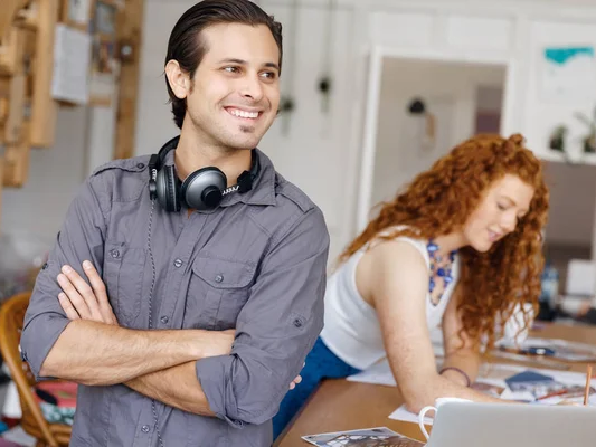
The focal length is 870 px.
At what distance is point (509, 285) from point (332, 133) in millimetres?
3588

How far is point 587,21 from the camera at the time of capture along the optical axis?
5.71m

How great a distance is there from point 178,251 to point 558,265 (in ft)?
27.8

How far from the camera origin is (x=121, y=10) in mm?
5131

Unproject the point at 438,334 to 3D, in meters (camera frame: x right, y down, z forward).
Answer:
(0.50, 0.39, 3.07)

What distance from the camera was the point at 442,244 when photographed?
2338mm

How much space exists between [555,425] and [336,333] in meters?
1.26

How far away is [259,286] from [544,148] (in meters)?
4.57

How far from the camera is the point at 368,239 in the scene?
7.78ft

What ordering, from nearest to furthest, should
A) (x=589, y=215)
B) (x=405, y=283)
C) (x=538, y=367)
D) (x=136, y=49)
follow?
(x=405, y=283)
(x=538, y=367)
(x=136, y=49)
(x=589, y=215)

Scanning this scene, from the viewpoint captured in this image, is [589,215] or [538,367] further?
[589,215]

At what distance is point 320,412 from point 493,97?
4599 mm

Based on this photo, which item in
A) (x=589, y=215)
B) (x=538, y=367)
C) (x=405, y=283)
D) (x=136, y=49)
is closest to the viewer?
(x=405, y=283)

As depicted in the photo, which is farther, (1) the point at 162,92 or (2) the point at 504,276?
(1) the point at 162,92

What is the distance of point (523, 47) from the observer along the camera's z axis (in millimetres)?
5783

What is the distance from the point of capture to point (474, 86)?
6.15 m

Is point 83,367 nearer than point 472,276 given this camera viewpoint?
Yes

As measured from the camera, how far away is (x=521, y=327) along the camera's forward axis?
9.00 feet

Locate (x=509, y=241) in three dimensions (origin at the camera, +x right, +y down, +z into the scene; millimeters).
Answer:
(602, 53, 2475)

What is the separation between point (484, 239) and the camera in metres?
2.31

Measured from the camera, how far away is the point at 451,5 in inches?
228

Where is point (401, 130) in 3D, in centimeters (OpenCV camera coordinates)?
(77, -69, 639)

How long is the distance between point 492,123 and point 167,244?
16.2ft
